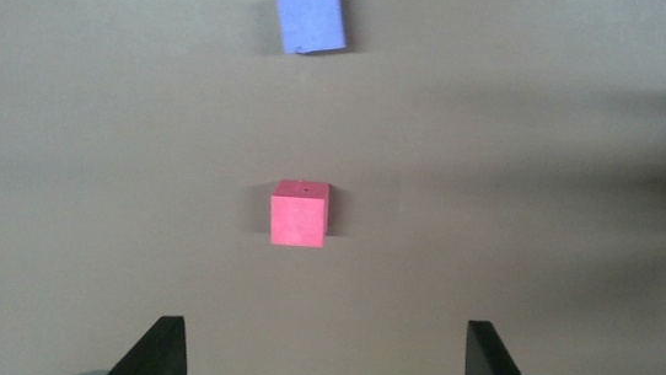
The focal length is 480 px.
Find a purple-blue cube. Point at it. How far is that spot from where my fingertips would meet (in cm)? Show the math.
Where the fingertips would meet: at (326, 347), depth ≈ 16.4 cm
Purple-blue cube: at (310, 15), depth ≈ 48.3 cm
Forward = object depth - fingertip depth = 48.3 - 16.4 = 31.9 cm
Right of the fingertips ≈ -3.7 cm
Down from the fingertips ≈ -21.7 cm
Straight-line distance = √(forward² + right² + down²) = √(31.9² + (-3.7)² + (-21.7)²) = 38.8 cm
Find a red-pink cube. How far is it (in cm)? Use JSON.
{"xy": [299, 202], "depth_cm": 53.6}
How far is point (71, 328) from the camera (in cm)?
65.9
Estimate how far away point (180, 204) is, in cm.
60.5
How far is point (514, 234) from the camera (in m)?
0.60
